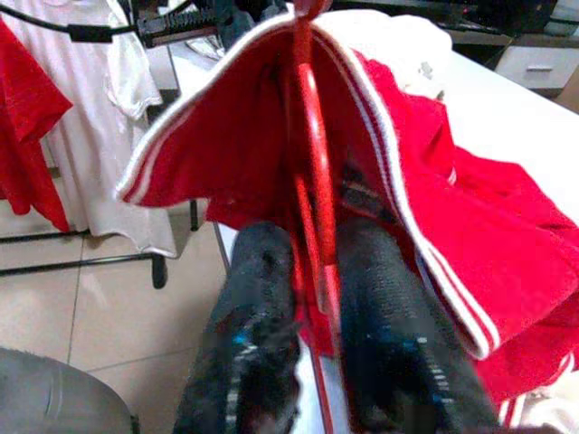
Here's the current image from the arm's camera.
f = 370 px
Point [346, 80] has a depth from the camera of 8.0 centimetres.
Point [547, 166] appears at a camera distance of 48.7 centimetres.
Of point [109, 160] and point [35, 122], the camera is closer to point [35, 122].
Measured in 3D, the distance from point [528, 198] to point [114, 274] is 106.9 centimetres.
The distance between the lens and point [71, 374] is 40.8 centimetres.
